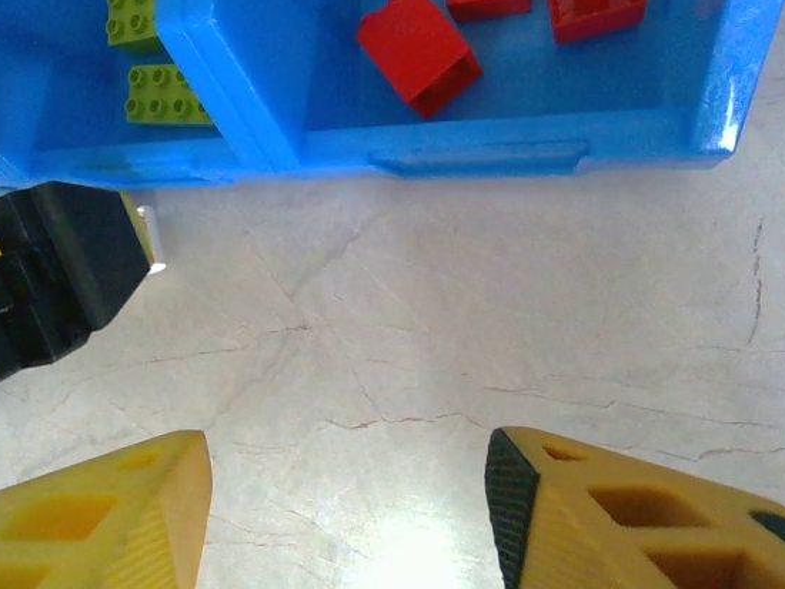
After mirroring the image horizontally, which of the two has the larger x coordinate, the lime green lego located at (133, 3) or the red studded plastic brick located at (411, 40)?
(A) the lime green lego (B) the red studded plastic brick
A
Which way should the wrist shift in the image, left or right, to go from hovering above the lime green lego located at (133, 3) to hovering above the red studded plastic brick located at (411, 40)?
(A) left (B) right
B
